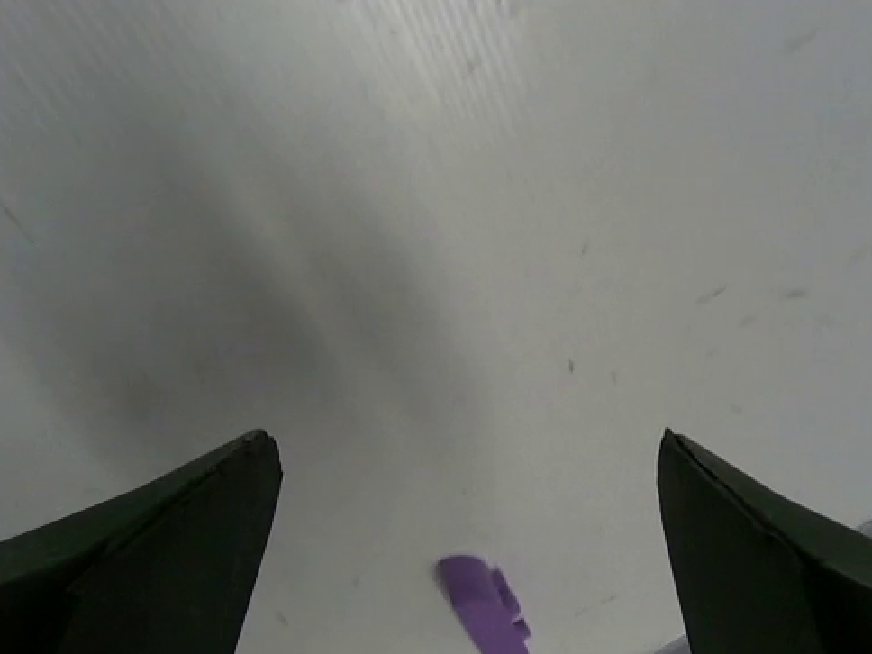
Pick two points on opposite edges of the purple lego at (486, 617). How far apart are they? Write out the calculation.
True size ≈ 2.9 cm
Endpoints: (467, 629), (517, 600)
Size in pixels = √((517 − 467)² + (629 − 600)²) = 58 px
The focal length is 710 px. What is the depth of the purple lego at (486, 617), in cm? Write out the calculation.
Distance from the camera = focal length × true size ÷ size in pixels = 710 × 2.9 ÷ 58 = 35.5 cm
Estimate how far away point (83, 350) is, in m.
0.253
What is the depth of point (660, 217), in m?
0.291
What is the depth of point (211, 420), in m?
0.277
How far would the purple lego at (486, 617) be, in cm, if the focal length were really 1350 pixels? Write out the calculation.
Distance from the camera = focal length × true size ÷ size in pixels = 1350 × 2.9 ÷ 58 = 67.5 cm
